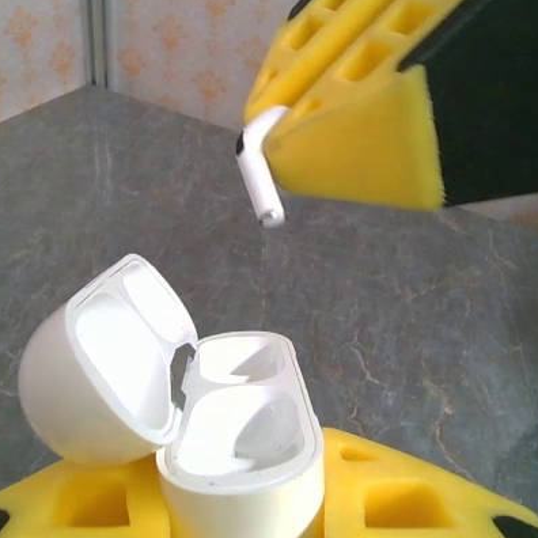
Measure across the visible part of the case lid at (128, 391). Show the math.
Real size ≈ 2.0 cm
Endpoints: (61, 307), (169, 442)
Size in pixels = √((169 - 61)² + (442 - 307)²) = 173 px
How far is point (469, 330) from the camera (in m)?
0.502
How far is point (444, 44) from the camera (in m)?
0.098
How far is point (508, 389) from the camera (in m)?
0.451
